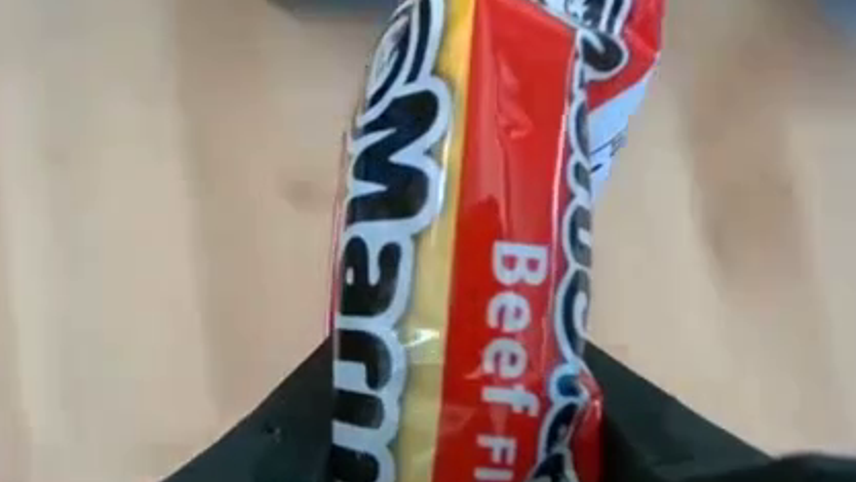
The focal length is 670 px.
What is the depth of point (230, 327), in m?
0.305
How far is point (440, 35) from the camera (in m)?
0.063
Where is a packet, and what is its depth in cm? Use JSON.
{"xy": [514, 60], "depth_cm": 6.2}
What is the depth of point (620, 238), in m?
0.301
